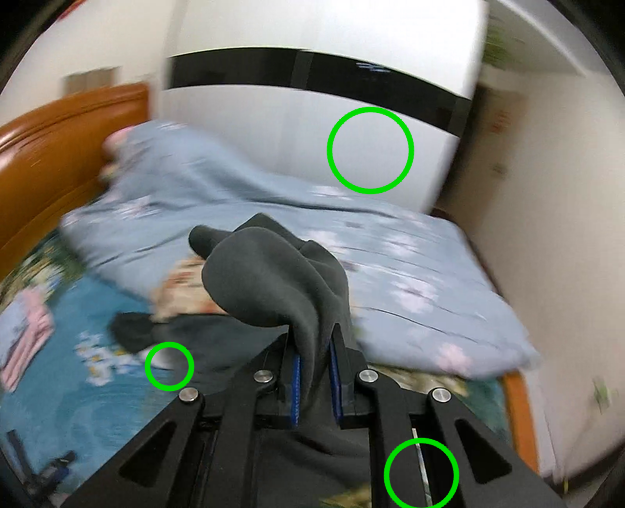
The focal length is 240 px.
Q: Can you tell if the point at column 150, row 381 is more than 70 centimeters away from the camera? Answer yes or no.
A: no
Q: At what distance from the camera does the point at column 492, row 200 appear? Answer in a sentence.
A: The distance between the camera and the point at column 492, row 200 comes out to 169.5 centimeters.
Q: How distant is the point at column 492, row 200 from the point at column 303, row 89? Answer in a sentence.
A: A straight line from the point at column 303, row 89 to the point at column 492, row 200 would be 185.7 centimeters long.
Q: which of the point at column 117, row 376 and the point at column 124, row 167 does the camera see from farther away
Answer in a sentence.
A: Between the point at column 117, row 376 and the point at column 124, row 167, the one lying at greater depth is the point at column 124, row 167.
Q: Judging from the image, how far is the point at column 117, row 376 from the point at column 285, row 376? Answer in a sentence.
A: In the real scene, the point at column 117, row 376 and the point at column 285, row 376 are separated by 55.5 centimeters, point to point.
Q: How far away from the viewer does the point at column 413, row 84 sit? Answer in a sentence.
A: The depth of the point at column 413, row 84 is 107.1 centimeters.
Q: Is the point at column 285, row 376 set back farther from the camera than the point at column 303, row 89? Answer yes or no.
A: no
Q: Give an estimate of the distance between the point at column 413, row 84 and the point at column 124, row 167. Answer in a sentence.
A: The segment joining the point at column 413, row 84 and the point at column 124, row 167 has a length of 165.6 centimeters.
